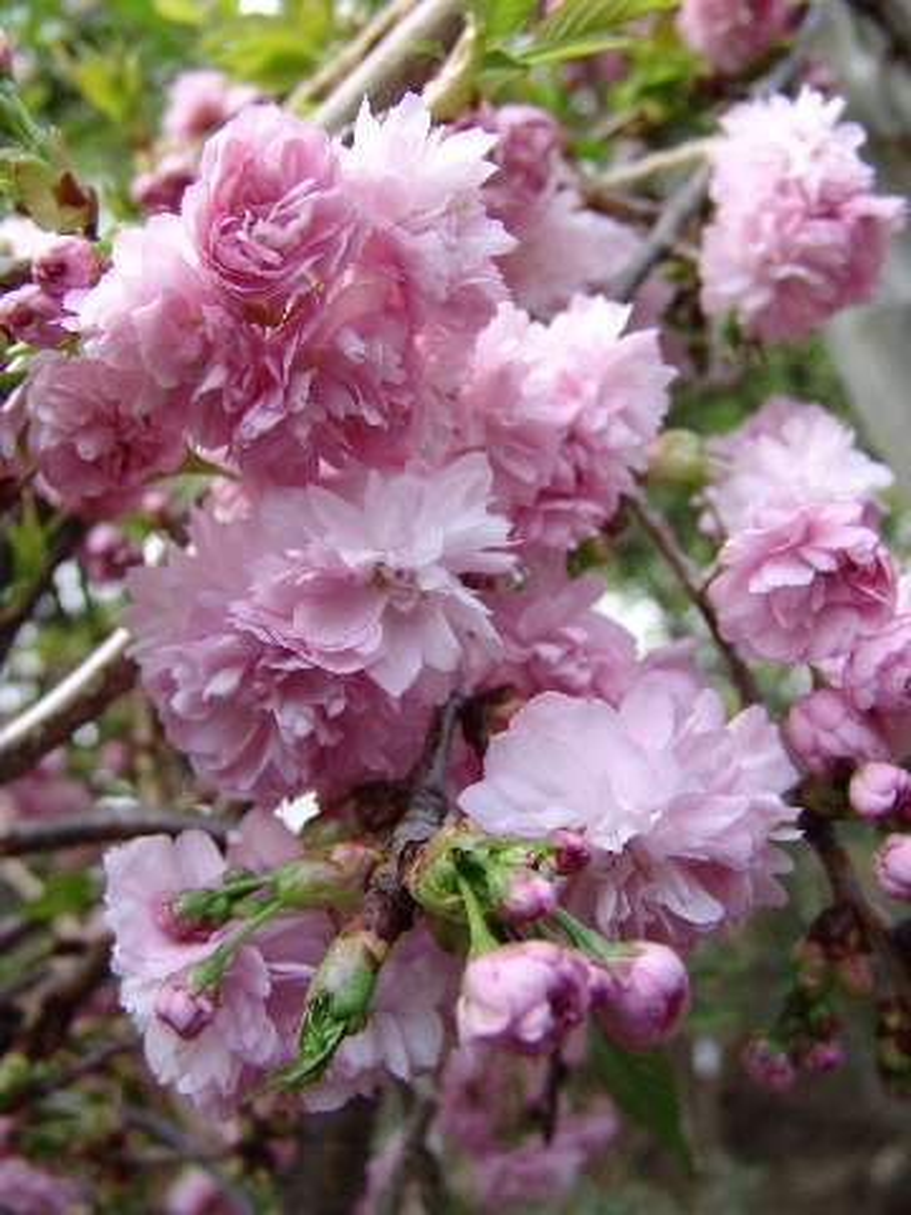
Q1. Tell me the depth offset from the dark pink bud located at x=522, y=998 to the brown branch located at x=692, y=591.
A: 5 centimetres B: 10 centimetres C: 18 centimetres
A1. B

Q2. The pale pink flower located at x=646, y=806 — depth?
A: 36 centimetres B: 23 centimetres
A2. B

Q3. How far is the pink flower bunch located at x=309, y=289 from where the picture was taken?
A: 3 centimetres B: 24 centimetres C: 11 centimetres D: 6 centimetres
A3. B

